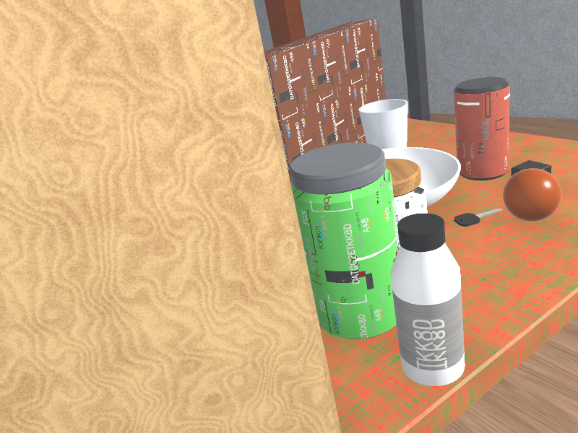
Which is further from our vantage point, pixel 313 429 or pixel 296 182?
pixel 296 182

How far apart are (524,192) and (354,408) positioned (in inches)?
11.70

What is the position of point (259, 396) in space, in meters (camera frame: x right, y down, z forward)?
(-0.016, 0.097, 0.264)

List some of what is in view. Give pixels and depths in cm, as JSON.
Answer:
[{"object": "bottle", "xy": [428, 302], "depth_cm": 32.3}, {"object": "ball", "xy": [532, 194], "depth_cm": 50.0}, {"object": "key", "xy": [472, 218], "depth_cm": 55.6}, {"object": "can", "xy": [482, 128], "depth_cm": 61.2}]

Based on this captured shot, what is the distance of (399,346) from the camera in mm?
364

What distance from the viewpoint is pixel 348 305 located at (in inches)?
15.46

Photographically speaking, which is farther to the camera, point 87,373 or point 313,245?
point 313,245

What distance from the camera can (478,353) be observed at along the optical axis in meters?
0.37

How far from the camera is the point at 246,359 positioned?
0.829ft

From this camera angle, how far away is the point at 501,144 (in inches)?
24.51

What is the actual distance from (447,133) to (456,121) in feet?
0.70

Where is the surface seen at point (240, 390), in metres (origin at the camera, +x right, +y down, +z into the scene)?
(-0.025, 0.092, 0.260)

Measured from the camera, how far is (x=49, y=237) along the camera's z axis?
0.675 ft

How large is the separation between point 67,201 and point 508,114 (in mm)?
567

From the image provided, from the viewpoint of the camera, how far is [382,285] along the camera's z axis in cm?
38.9

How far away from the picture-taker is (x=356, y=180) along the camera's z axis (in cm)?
35.1

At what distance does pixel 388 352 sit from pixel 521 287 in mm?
141
